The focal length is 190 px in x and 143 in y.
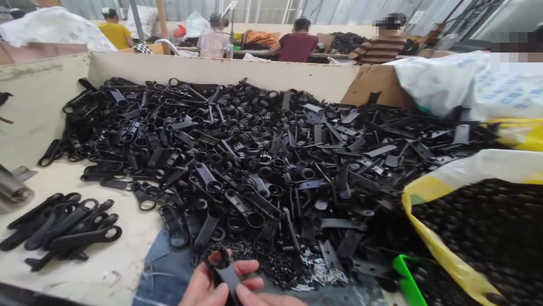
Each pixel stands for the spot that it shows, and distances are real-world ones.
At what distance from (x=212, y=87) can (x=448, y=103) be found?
576mm

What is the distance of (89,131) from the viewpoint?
1.395 ft

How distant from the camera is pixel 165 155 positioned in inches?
15.90

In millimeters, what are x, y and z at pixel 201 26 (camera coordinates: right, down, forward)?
(-827, -2070, 2065)

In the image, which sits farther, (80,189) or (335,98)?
(335,98)

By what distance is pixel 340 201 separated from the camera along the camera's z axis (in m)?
0.422

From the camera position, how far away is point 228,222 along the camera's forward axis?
0.357 metres

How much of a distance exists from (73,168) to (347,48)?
10.485ft

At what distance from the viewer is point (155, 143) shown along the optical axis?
41.1 centimetres

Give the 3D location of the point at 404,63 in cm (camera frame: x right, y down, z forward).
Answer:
(31.6, -29.7, 57.3)

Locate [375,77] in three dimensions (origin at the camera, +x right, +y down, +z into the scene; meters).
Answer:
(0.254, -0.261, 0.575)

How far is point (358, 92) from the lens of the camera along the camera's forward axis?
0.612m

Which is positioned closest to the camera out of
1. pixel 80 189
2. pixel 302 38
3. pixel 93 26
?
pixel 80 189

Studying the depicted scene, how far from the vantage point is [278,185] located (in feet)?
1.442

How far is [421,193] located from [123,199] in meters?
0.551

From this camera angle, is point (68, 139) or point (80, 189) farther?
point (68, 139)

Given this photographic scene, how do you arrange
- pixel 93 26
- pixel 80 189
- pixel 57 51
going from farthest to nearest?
pixel 93 26, pixel 57 51, pixel 80 189

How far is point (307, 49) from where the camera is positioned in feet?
6.978

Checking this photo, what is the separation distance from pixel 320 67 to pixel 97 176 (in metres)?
0.662

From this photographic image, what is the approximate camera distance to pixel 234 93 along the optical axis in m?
0.522

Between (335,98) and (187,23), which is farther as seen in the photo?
(187,23)

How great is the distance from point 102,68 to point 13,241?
0.585m

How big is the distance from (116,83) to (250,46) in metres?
2.390
